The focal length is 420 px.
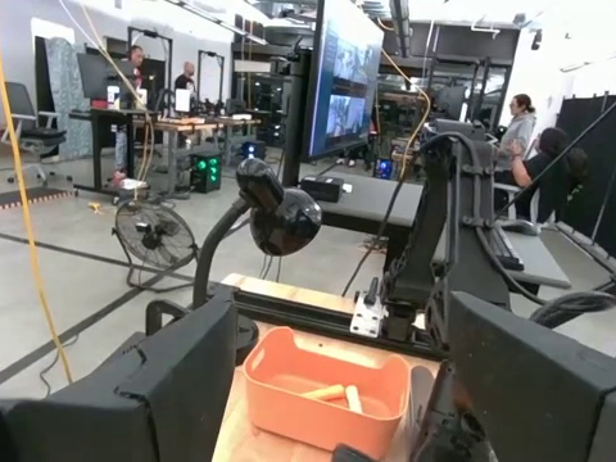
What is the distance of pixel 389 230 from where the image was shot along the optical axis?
109.4 centimetres

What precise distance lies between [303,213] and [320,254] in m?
2.887

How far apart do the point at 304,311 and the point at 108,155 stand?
4790 millimetres

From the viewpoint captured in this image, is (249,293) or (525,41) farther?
(525,41)

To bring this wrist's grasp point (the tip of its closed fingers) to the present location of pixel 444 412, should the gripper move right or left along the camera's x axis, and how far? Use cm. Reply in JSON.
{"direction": "right", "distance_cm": 11.6}

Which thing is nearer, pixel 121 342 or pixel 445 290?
pixel 445 290

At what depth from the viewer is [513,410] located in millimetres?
79

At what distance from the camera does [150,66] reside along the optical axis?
17.683 ft

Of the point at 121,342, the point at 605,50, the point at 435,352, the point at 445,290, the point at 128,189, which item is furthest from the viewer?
the point at 605,50

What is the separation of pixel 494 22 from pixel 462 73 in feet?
2.486

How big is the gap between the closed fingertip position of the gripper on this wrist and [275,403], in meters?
0.426

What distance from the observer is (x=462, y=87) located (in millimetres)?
5630

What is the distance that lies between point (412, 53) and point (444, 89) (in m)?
0.752

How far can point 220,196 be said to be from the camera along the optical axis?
16.690ft

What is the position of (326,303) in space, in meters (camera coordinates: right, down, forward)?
(0.038, 0.152, 0.869)

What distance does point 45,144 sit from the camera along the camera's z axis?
207.78 inches

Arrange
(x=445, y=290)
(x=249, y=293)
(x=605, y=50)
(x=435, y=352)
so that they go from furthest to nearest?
1. (x=605, y=50)
2. (x=249, y=293)
3. (x=435, y=352)
4. (x=445, y=290)

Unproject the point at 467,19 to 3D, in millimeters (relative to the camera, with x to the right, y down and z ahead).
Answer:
(2171, -2870, 5685)

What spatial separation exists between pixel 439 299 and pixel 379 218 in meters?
0.700

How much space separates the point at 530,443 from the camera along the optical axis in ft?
0.243

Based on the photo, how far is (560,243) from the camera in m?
5.171

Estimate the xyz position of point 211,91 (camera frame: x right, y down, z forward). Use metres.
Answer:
(-1.369, -1.961, 5.847)

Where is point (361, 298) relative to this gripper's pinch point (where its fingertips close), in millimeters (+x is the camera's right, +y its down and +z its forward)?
(103, 122, 765)

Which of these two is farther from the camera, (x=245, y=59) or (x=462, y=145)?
(x=245, y=59)

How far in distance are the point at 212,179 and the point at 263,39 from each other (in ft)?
7.366

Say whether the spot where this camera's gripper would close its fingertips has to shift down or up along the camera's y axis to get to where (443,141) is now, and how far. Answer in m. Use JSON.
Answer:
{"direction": "up", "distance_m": 0.132}

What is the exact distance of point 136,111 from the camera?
14.865 feet
